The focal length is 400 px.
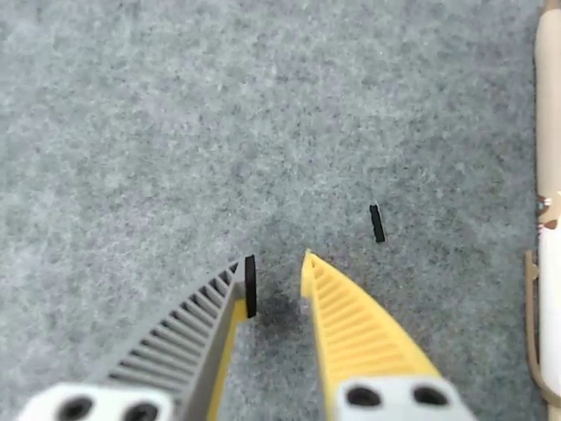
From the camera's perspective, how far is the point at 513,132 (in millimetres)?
137

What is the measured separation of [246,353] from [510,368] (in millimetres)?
87

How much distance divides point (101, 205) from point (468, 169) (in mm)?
124

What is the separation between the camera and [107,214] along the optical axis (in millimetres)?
134

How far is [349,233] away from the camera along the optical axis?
0.134 meters

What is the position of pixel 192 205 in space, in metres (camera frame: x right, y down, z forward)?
(-0.026, 0.000, 0.134)

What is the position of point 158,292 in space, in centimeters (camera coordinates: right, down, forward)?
(-3.7, 2.9, 13.2)

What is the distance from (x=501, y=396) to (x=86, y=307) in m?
0.139

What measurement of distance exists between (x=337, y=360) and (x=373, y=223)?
5.8 cm

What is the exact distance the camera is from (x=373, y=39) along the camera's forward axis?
0.456 feet

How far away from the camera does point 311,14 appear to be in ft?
0.458

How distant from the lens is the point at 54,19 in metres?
0.139

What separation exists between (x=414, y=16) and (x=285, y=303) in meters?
0.108

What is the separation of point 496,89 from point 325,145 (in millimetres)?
62

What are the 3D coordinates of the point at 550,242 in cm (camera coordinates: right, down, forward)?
(8.9, 1.2, 12.7)

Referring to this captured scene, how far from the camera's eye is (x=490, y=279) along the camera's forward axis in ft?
0.438

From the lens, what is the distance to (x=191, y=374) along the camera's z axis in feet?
0.264

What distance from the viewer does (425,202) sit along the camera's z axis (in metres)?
0.135
